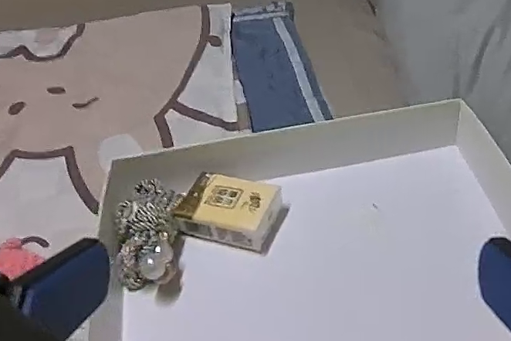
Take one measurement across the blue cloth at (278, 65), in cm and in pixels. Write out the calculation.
Real size ≈ 8.7 cm
Endpoints: (235, 77), (308, 58)
Size in pixels = sqrt((308 - 235)^2 + (77 - 58)^2) = 75 px
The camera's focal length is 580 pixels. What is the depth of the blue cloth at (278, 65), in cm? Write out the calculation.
Distance = focal length * real size / size in pixels = 580 * 8.7 / 75 = 67.3 cm
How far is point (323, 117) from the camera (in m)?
0.575
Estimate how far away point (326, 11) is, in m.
0.781
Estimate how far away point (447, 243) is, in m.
0.426
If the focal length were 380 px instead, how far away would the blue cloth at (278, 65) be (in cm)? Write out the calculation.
Distance = focal length * real size / size in pixels = 380 * 8.7 / 75 = 44.1 cm
